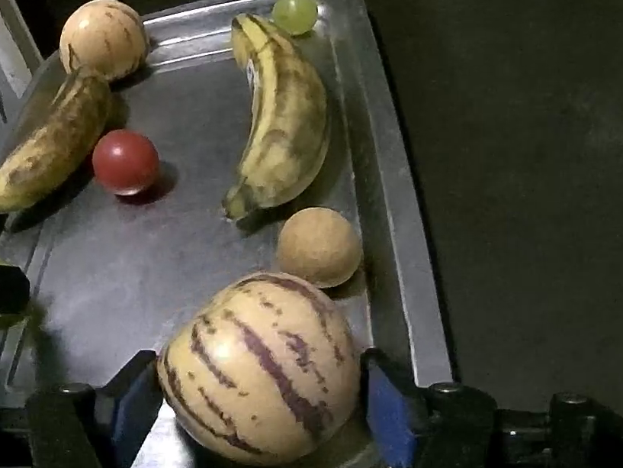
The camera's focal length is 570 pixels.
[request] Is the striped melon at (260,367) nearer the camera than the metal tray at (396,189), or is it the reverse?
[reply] the striped melon
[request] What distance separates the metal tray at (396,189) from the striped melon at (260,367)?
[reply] 11.2 cm
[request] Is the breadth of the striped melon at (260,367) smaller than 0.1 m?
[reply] yes
